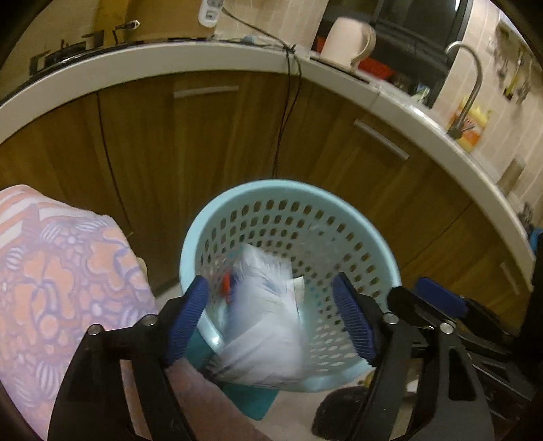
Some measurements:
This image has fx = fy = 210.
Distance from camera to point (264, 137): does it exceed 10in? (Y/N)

Y.

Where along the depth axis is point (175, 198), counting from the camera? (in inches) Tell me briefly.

18.3in or so.

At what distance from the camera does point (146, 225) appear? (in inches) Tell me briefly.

The camera is 17.3in from point (146, 225).

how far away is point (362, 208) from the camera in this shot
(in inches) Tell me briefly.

Around 19.6in.

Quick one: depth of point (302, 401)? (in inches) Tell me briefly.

23.1in, roughly.

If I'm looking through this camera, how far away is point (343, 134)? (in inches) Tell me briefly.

Its depth is about 17.3in.

